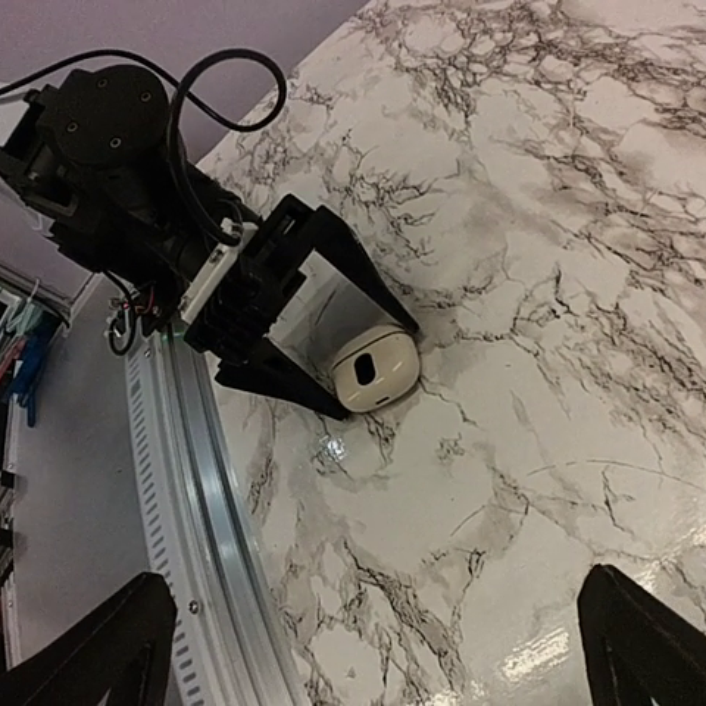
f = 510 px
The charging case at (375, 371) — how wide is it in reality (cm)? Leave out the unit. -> 5.1
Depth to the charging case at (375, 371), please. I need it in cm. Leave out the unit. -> 28.1
